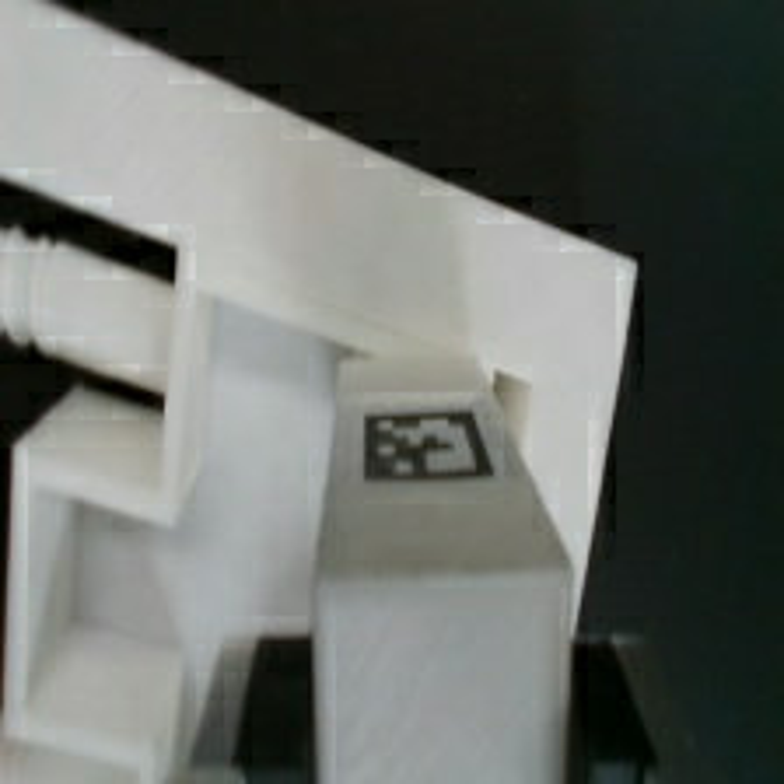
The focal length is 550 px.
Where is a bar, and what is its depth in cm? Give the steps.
Position in the image: (435, 561)
Endpoints: (320, 570), (568, 570)
Span in pixels = 568 - 320 = 248 px
True span ~ 2.9 cm
Distance = focal length * true span / span in pixels = 550 * 2.9 / 248 = 6.4 cm
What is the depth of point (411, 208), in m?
0.121
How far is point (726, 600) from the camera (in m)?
0.173
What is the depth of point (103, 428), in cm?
13.7
